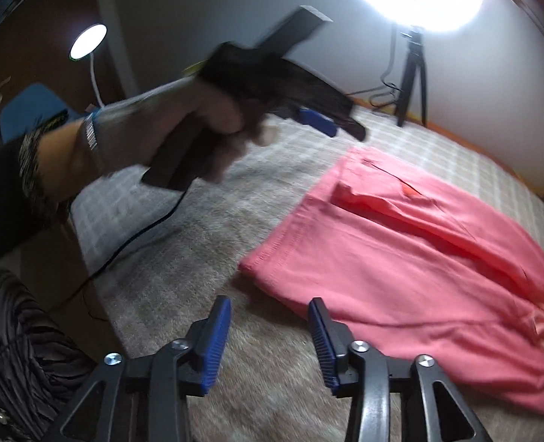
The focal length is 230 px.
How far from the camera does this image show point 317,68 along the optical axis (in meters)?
0.508

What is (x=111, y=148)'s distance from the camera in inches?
6.13

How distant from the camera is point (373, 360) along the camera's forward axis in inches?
2.48

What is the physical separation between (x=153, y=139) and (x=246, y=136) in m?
0.083

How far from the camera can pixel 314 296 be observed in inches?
6.44

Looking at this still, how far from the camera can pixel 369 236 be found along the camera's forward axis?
197 millimetres

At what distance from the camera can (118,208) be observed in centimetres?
28.9

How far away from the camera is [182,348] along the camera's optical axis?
0.222ft

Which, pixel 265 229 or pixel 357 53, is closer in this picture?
pixel 265 229

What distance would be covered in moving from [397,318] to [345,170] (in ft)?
0.603

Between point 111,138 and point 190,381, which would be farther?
point 111,138

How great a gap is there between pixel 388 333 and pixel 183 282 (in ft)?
0.581

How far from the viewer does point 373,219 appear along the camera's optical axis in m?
0.212

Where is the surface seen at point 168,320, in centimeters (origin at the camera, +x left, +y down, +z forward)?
(8.8, 8.3, 16.7)

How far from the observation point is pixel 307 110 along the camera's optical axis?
0.262 m

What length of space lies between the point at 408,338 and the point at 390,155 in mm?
251

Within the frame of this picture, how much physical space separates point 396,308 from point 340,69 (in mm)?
560

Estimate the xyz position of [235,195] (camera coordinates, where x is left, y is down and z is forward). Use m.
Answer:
(0.041, -0.029, 0.258)

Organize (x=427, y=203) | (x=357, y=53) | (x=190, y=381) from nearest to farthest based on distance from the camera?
1. (x=190, y=381)
2. (x=427, y=203)
3. (x=357, y=53)

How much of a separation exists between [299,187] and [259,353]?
0.176m

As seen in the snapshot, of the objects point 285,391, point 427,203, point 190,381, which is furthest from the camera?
point 427,203

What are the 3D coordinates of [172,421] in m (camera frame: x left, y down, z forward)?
(0.024, 0.048, 0.036)

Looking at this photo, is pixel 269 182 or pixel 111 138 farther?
pixel 269 182
